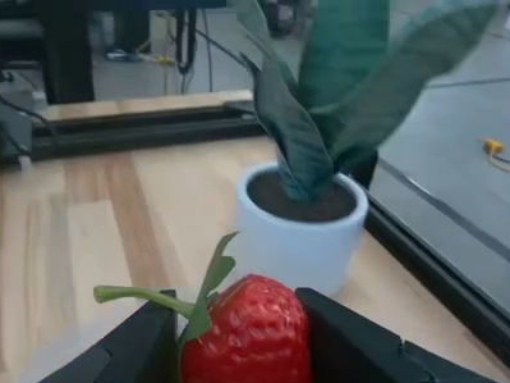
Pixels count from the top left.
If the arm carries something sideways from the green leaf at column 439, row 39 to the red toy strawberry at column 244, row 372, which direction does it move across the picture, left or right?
left
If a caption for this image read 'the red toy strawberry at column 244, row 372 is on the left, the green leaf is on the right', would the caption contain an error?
no
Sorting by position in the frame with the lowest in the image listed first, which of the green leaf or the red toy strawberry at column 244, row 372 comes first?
the red toy strawberry
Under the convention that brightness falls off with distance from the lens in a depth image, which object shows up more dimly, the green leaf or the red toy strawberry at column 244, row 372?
the green leaf
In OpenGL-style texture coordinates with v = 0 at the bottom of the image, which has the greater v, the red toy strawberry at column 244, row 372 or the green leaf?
the green leaf
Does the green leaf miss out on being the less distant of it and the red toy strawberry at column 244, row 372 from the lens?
yes
